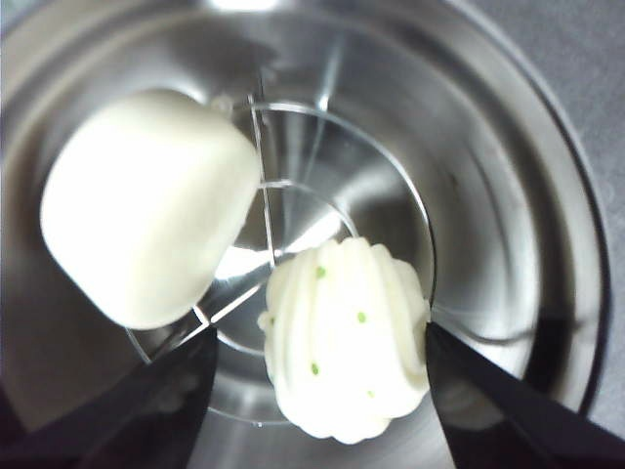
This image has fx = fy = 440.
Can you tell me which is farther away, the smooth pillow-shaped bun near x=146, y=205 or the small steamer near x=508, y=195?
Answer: The small steamer.
